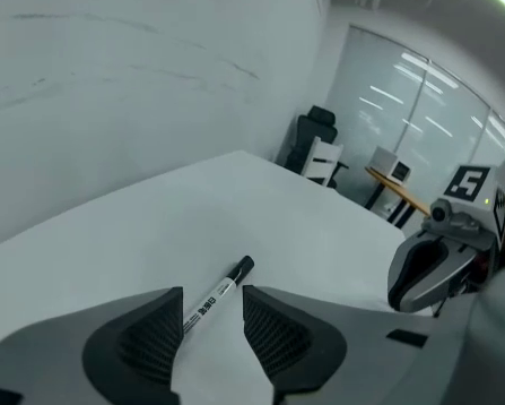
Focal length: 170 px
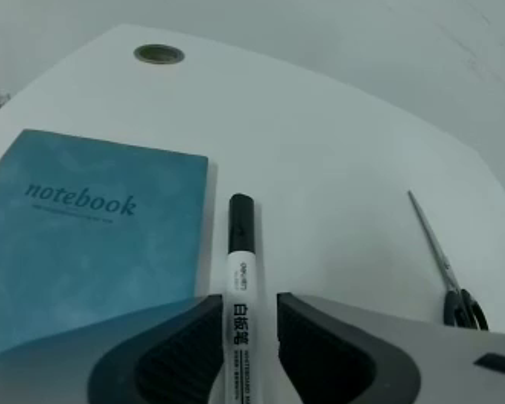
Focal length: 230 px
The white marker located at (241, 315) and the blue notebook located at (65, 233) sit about ten centimetres from each other.
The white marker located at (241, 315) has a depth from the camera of twelve centimetres.
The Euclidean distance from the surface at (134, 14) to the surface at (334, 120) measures fifty-six centimetres.
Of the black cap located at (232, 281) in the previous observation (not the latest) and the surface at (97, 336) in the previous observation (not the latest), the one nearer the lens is the surface at (97, 336) in the previous observation (not the latest).
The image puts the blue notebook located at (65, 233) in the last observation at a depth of ten centimetres.
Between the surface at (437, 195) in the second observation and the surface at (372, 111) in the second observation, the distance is eighteen centimetres.
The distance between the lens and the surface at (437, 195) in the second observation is twenty-six centimetres.
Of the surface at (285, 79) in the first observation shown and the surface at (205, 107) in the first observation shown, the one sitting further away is the surface at (285, 79) in the first observation shown.
